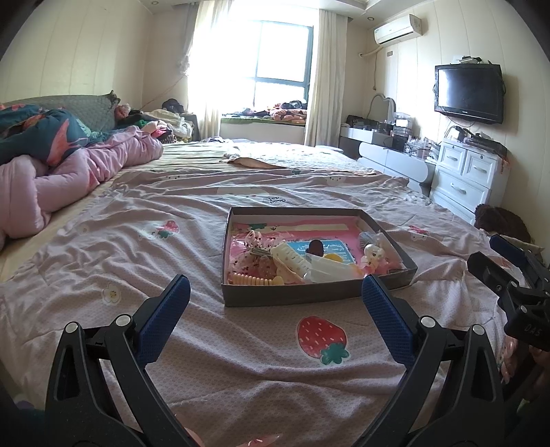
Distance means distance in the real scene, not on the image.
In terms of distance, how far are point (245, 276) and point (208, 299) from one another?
6.1cm

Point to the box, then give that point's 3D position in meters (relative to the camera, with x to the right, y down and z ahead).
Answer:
[309, 295], at (0.044, 0.097, 0.254)

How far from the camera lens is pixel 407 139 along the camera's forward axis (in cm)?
182.9

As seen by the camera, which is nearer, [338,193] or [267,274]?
[267,274]

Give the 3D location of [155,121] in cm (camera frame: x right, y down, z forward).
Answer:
(-117.5, -96.2, 169.3)

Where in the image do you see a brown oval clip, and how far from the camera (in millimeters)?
[315, 246], 341 millimeters

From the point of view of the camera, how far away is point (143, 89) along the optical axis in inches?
86.41

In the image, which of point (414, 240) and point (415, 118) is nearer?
point (414, 240)

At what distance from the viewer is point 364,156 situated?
87.63 inches

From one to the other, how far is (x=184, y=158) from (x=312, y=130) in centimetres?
208.9

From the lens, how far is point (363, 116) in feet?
9.005

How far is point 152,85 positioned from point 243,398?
133.24 inches

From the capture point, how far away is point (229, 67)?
2560 mm

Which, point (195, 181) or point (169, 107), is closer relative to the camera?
point (195, 181)

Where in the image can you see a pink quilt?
(68, 178)

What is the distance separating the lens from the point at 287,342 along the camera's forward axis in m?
0.204

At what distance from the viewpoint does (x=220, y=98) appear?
2.452 metres

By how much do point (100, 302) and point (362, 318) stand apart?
35.0 cm

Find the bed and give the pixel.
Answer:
(172, 206)

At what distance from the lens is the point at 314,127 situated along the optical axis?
2.681m

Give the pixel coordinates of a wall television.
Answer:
(469, 92)

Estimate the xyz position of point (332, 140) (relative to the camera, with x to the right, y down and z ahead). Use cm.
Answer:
(84.7, -113.3, 283.2)

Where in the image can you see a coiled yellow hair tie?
(251,280)
